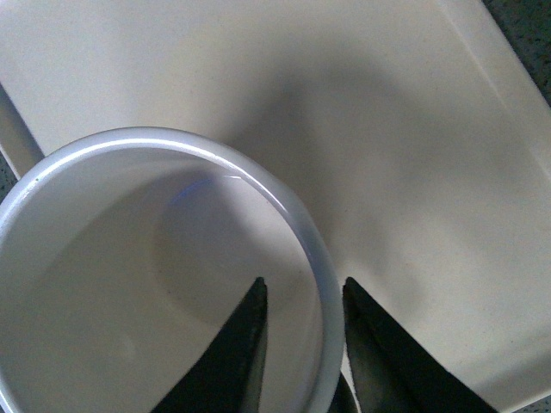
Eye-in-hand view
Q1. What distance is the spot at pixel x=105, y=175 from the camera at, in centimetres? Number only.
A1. 10

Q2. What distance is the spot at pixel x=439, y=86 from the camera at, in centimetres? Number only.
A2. 16

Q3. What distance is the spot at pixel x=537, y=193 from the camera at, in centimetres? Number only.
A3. 16

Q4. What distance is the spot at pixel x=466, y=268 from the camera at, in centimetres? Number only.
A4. 16

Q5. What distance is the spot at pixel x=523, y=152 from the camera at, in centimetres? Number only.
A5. 16

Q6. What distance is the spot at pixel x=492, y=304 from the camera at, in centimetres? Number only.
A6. 16

